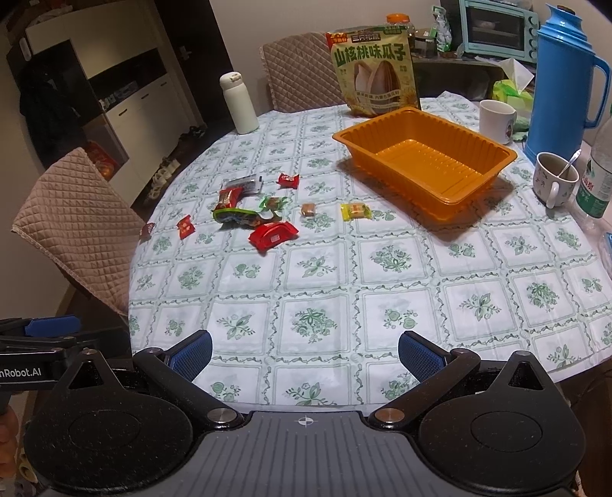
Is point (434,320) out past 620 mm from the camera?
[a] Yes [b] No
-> b
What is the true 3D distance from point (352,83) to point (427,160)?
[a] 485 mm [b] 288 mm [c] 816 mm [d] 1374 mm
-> b
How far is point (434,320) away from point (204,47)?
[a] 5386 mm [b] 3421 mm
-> b
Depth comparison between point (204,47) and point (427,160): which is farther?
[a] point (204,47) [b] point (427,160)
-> a
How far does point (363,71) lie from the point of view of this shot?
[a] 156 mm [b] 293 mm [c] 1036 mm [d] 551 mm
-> d
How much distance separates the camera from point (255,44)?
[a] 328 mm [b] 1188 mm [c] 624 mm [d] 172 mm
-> b
